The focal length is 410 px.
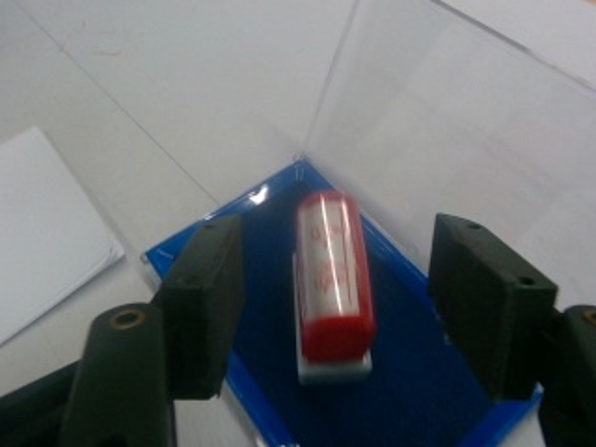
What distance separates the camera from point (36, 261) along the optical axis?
0.180m

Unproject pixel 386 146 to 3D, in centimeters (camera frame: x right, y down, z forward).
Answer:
(4.7, -4.1, 21.6)

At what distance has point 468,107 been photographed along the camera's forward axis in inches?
9.11

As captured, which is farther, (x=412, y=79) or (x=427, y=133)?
(x=412, y=79)

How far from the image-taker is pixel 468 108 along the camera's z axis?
0.230 meters

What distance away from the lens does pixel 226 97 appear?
24.0 centimetres

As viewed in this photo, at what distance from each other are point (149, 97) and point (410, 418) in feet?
0.714

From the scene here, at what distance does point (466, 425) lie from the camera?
0.130 meters

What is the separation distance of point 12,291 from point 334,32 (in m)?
0.239

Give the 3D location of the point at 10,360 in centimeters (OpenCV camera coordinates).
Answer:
(-11.3, 5.4, 15.9)

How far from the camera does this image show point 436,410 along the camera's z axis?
0.133 meters

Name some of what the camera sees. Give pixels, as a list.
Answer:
- red stamp (334, 280)
- clear case (485, 140)

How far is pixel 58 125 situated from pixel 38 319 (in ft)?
0.393

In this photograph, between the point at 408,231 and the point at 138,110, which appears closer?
the point at 408,231

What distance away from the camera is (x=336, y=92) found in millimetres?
241

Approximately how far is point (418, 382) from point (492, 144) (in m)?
0.139

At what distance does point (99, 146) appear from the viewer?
222mm

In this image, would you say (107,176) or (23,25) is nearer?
(107,176)
